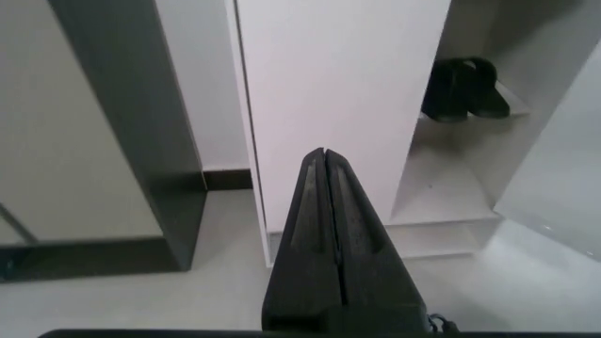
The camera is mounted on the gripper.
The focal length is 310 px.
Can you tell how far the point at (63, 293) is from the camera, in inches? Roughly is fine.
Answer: ~20 in
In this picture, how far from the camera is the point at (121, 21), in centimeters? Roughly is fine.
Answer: ~36 cm
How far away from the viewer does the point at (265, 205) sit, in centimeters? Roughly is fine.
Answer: ~45 cm
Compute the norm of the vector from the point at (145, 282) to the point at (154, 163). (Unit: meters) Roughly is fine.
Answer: ~0.24 m
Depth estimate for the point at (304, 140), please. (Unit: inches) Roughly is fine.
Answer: ~15 in
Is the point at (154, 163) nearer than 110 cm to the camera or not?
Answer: Yes
